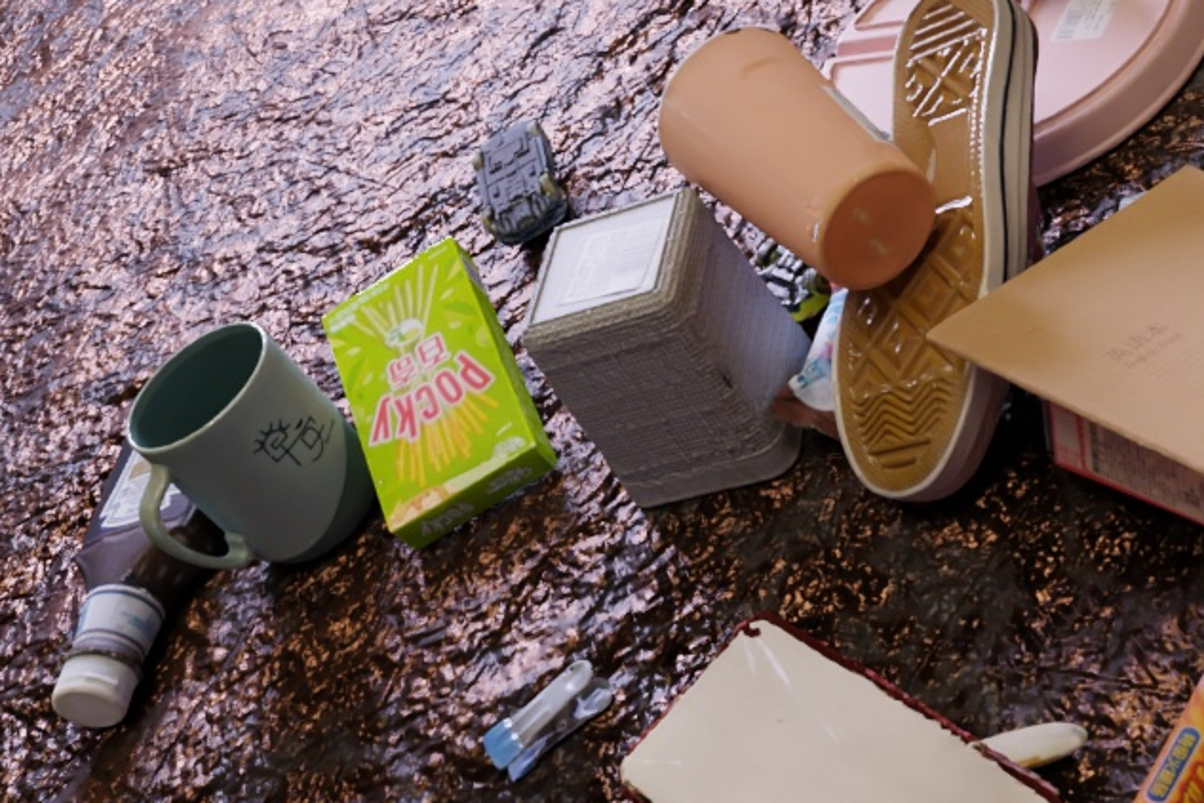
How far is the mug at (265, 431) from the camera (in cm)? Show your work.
Edge pixels: (126, 438), (359, 438)
Real size ≈ 11.7 cm
Apparent size = 359 - 126 = 233 px
Focal length ≈ 1750 px
Distance from the camera = focal length × real size / apparent size = 1750 × 11.7 / 233 = 87.9 cm
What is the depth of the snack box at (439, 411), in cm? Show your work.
Edge pixels: (382, 278), (481, 512)
Real size ≈ 13.1 cm
Apparent size = √((481 - 382)² + (512 - 278)²) = 254 px
Distance from the camera = focal length × real size / apparent size = 1750 × 13.1 / 254 = 90.3 cm
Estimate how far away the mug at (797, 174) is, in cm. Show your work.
Edge pixels: (683, 59), (902, 272)
Real size ≈ 13.1 cm
Apparent size = √((902 - 683)² + (272 - 59)²) = 305 px
Distance from the camera = focal length × real size / apparent size = 1750 × 13.1 / 305 = 75.2 cm
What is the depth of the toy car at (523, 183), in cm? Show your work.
Edge pixels: (499, 130), (536, 238)
Real size ≈ 6.7 cm
Apparent size = √((536 - 499)² + (238 - 130)²) = 114 px
Distance from the camera = focal length × real size / apparent size = 1750 × 6.7 / 114 = 102.9 cm
